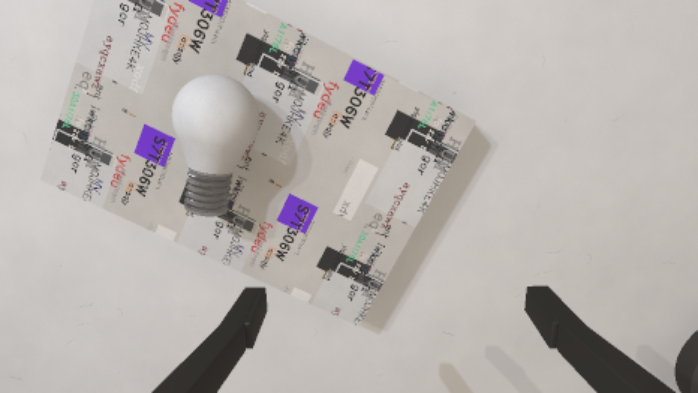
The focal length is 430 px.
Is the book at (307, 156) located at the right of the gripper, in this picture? No
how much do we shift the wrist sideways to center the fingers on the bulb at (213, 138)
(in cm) 9.0 cm left
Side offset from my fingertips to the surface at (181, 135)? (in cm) 10.8 cm left
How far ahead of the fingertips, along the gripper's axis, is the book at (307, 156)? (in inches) Roughly 5.0 in
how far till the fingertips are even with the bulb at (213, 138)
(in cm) Roughly 8.1 cm
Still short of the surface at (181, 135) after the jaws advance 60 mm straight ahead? Yes
